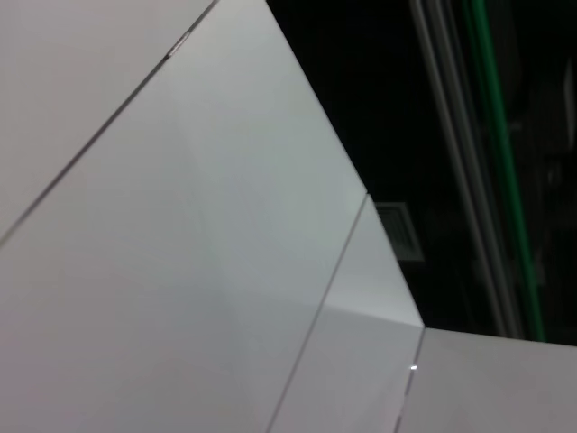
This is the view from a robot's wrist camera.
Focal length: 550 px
Tell me if the spot at (315, 206) is beyond 1500 millimetres from the camera.
=> Nope
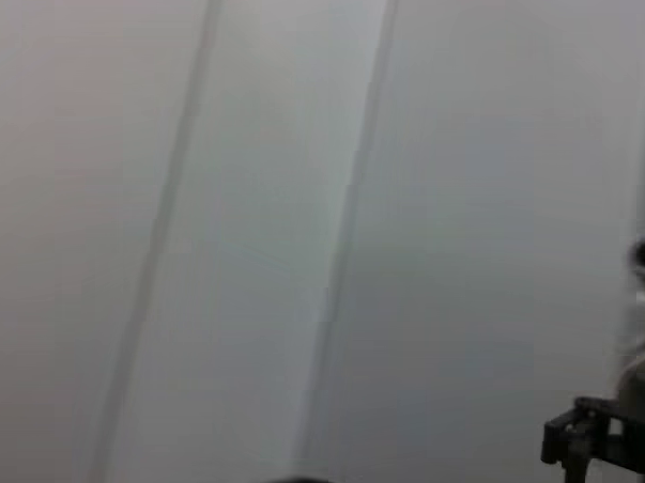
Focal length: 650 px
Tell me if the spot at (332, 89) is beyond 440 millimetres from the camera.
=> Yep
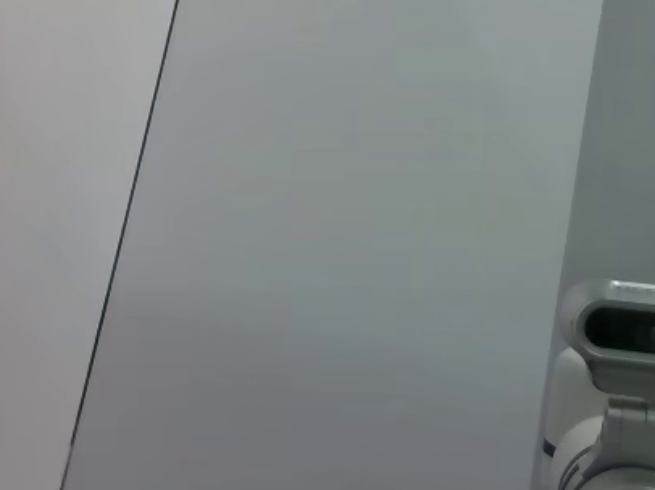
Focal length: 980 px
Tell me if the spot at (155, 416) is beyond 2000 millimetres from the camera.
=> Nope
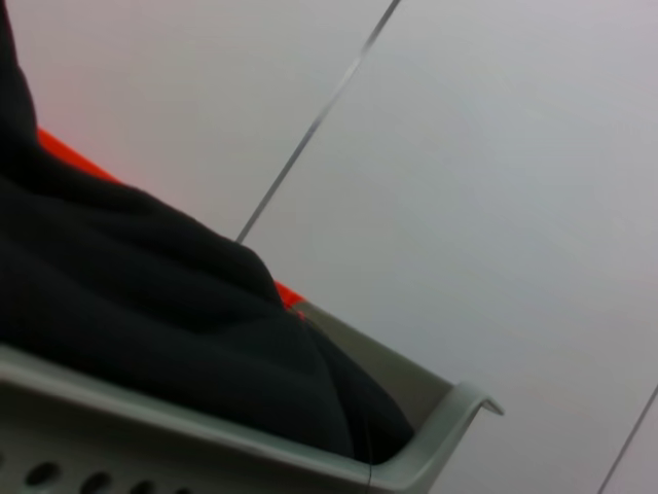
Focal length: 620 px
Tell me if the spot at (75, 103) is beyond 500 millimetres from the camera.
=> Nope
